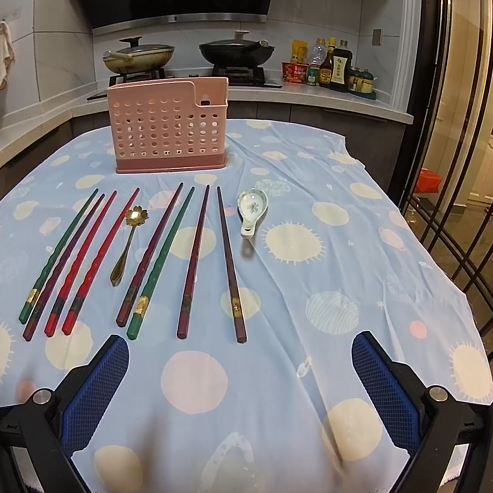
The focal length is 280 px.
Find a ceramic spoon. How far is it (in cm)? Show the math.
Location: (251, 209)
Edges: (238, 213), (265, 213)
Apparent size = 265 - 238 = 27 px
Actual size ≈ 3.3 cm
Depth = focal length · actual size / apparent size = 280 · 3.3 / 27 = 34.2 cm
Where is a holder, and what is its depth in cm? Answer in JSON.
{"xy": [169, 126], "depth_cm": 37.3}
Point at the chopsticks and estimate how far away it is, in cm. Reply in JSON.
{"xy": [146, 262], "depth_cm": 25.9}
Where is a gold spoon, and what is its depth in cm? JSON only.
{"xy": [127, 246], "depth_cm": 27.9}
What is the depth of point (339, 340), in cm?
20.7
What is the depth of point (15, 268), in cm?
24.3
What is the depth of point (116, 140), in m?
0.381
